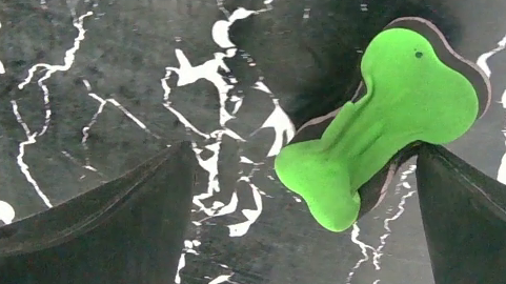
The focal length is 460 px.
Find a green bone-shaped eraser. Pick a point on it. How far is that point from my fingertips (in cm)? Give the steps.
Where the fingertips would meet: at (286, 144), depth ≈ 14.9 cm
Green bone-shaped eraser: at (379, 123), depth ≈ 13.7 cm
Forward = object depth - fingertip depth = 13.7 - 14.9 = -1.2 cm
Right of the fingertips ≈ 2.8 cm
Down from the fingertips ≈ -0.7 cm
Distance = sqrt(forward^2 + right^2 + down^2) = sqrt((-1.2)^2 + 2.8^2 + (-0.7)^2) = 3.1 cm
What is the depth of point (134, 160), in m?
0.188
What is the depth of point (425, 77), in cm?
13.1
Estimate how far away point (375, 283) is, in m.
0.222
